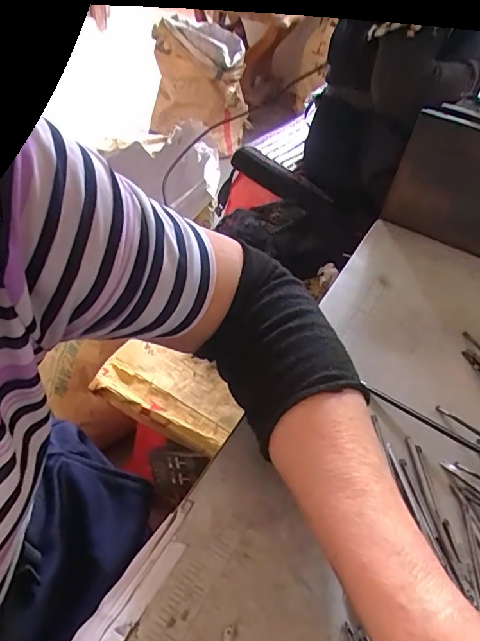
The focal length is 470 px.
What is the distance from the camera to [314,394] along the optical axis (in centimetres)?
23.6

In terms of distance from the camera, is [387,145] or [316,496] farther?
[387,145]

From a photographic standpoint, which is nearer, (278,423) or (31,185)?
(31,185)

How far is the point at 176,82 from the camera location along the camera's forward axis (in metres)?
1.57

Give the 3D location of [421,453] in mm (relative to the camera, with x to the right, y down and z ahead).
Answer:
(120, 88, 310)

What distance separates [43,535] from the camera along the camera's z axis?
0.34 metres

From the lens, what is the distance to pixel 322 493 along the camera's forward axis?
21.2 centimetres

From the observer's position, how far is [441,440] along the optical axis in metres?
0.31

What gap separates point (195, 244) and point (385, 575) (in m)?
0.18

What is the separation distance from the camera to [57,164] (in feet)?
0.70

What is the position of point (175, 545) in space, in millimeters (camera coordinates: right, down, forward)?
(-35, 124, 258)

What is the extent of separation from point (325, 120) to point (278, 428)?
27.21 inches

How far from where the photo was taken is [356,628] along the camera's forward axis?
23.8 centimetres

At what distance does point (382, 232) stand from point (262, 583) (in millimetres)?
350

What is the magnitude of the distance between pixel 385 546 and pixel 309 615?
0.09 metres

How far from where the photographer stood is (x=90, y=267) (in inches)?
9.16

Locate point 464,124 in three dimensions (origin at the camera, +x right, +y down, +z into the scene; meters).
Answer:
(0.199, -0.173, 0.415)

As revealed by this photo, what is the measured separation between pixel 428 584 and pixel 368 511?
3.3 centimetres

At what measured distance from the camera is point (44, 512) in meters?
0.36

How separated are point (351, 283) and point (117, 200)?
0.847ft

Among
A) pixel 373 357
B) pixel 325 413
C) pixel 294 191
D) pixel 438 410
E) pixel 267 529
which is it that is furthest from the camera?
pixel 294 191

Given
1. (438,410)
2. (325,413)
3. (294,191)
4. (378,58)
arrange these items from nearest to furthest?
(325,413) < (438,410) < (378,58) < (294,191)

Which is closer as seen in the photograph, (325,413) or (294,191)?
(325,413)
